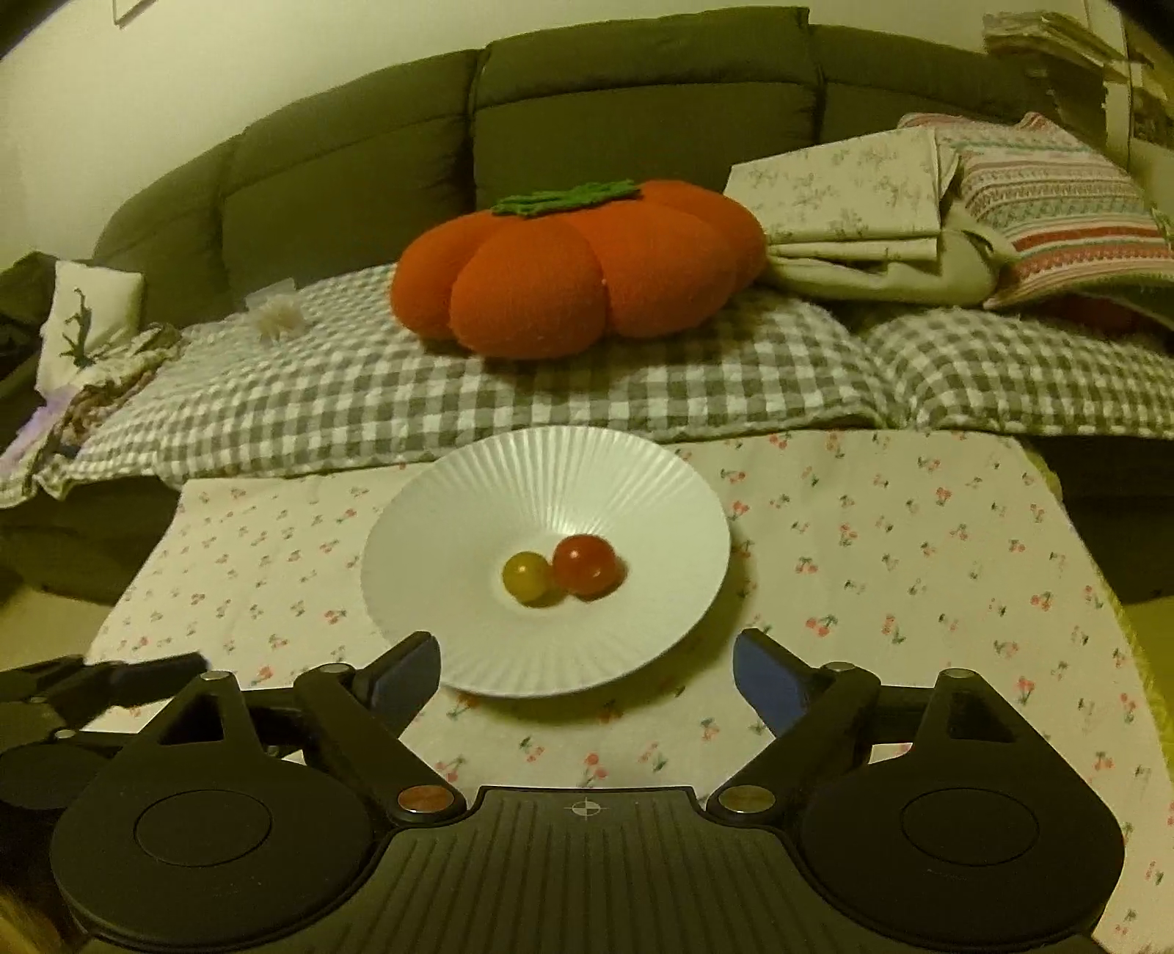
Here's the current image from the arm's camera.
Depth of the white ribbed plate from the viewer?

Approximately 27.7cm

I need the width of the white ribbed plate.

Approximately 20.6cm

